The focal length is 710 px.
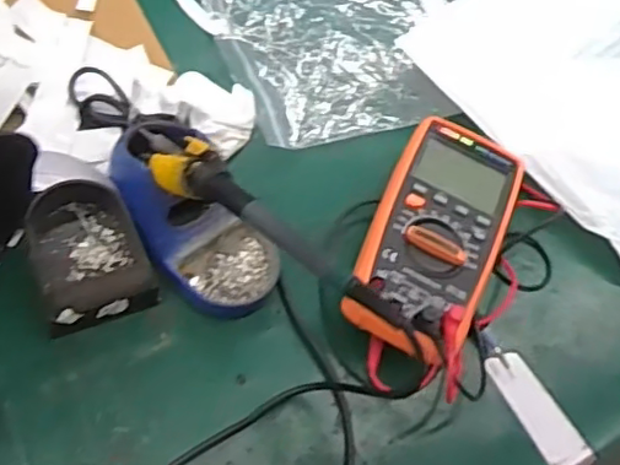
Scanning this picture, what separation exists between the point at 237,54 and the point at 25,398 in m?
0.326

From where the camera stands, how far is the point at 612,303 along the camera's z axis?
0.582 metres

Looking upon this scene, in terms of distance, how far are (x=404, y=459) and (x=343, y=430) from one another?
0.151ft

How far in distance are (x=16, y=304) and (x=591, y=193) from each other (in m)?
0.437

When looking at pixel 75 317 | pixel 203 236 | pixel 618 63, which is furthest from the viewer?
pixel 618 63

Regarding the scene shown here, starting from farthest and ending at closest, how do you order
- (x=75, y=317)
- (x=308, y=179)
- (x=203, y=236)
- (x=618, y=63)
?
(x=618, y=63) > (x=308, y=179) > (x=203, y=236) > (x=75, y=317)

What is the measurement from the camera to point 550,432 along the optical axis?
1.716ft

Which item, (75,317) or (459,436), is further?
(459,436)

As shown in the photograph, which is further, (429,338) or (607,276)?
(607,276)

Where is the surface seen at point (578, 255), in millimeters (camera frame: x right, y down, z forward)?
(211, 17, 593)

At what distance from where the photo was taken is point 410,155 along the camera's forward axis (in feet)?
1.807

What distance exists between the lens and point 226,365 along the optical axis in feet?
1.600

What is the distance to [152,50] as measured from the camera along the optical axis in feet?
1.901

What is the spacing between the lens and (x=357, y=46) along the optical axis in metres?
0.633

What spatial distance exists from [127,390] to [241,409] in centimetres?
7.7

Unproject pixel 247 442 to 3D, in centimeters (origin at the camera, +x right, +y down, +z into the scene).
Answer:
(-4.2, 13.7, 47.1)

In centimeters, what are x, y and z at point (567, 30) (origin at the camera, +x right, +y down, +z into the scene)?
(22.9, -18.3, 65.6)

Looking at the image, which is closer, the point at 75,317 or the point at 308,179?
the point at 75,317

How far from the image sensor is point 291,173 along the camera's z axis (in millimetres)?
564

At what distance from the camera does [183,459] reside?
45.4 cm

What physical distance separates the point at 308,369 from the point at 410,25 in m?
0.320

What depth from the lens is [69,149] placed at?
1.713 ft

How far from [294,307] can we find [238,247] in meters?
0.060
